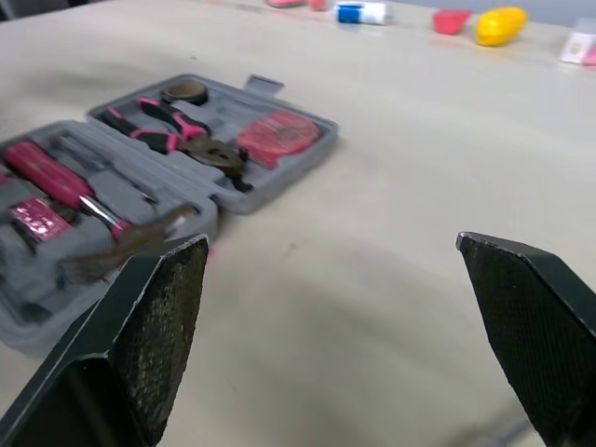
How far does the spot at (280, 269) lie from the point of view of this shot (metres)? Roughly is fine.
0.21 m

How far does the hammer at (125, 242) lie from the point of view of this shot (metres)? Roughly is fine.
0.20 m

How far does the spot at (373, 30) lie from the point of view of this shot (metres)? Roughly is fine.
0.53 m

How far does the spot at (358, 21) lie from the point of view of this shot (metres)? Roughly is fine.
0.55 m

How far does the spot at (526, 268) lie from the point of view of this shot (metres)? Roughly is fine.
0.07 m

